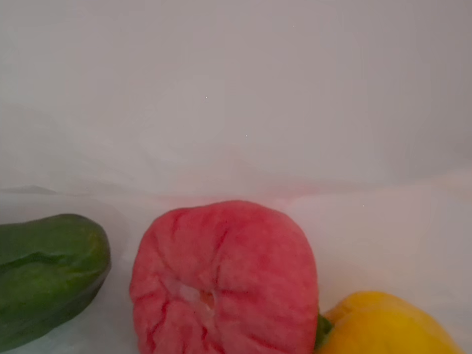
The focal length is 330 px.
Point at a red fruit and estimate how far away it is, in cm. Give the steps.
Location: (223, 287)
Edge pixels: (133, 317), (317, 292)
Apparent size = √((317 - 133)² + (317 - 292)²) = 186 px
Physical size ≈ 6.2 cm
Distance = focal length · physical size / apparent size = 330 · 6.2 / 186 = 11.0 cm
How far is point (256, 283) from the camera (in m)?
0.10
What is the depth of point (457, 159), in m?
0.24
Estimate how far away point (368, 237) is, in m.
0.20
